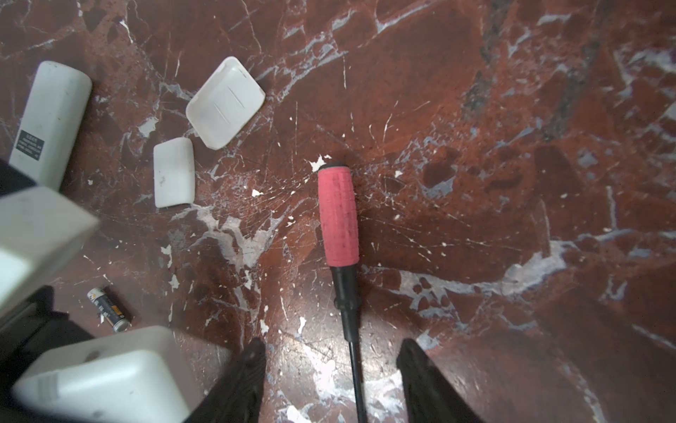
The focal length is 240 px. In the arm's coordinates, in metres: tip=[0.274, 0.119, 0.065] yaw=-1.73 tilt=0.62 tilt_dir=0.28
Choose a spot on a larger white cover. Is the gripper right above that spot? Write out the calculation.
Larger white cover: at (225, 102)
Spot straight below the gripper: (349, 312)
Error right in the picture ≈ -0.091 m
Error up in the picture ≈ 0.133 m
Picture right, in the arm's axes = (cos(yaw), sin(yaw)) = (cos(-1.73), sin(-1.73)) = (-0.159, -0.987)
Picture up, in the arm's axes = (-sin(yaw), cos(yaw)) = (0.987, -0.159)
Move = error right × picture right + error up × picture up = -0.091 × (-0.159, -0.987) + 0.133 × (0.987, -0.159) = (0.146, 0.069) m
Target = tip + move = (0.274, 0.119) + (0.146, 0.069) = (0.420, 0.188) m
Length of the move = √(0.146² + 0.069²) = 0.161 m
Lined up (within 0.02 m)? 0.161 ≥ 0.02, so no
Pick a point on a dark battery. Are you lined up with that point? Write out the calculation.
Dark battery: at (108, 309)
Spot straight below the gripper: (349, 312)
Error right in the picture ≈ -0.199 m
Error up in the picture ≈ -0.014 m
Picture right, in the arm's axes = (cos(yaw), sin(yaw)) = (cos(-1.73), sin(-1.73)) = (-0.159, -0.987)
Picture up, in the arm's axes = (-sin(yaw), cos(yaw)) = (0.987, -0.159)
Move = error right × picture right + error up × picture up = -0.199 × (-0.159, -0.987) + (-0.014) × (0.987, -0.159) = (0.018, 0.199) m
Target = tip + move = (0.274, 0.119) + (0.018, 0.199) = (0.292, 0.318) m
Length of the move = √(0.018² + 0.199²) = 0.200 m
Lined up (within 0.02 m)? 0.200 ≥ 0.02, so no
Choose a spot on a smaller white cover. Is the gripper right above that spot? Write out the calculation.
Smaller white cover: at (173, 172)
Spot straight below the gripper: (349, 312)
Error right in the picture ≈ -0.139 m
Error up in the picture ≈ 0.088 m
Picture right, in the arm's axes = (cos(yaw), sin(yaw)) = (cos(-1.73), sin(-1.73)) = (-0.159, -0.987)
Picture up, in the arm's axes = (-sin(yaw), cos(yaw)) = (0.987, -0.159)
Move = error right × picture right + error up × picture up = -0.139 × (-0.159, -0.987) + 0.088 × (0.987, -0.159) = (0.109, 0.123) m
Target = tip + move = (0.274, 0.119) + (0.109, 0.123) = (0.383, 0.242) m
Length of the move = √(0.109² + 0.123²) = 0.164 m
Lined up (within 0.02 m)? 0.164 ≥ 0.02, so no
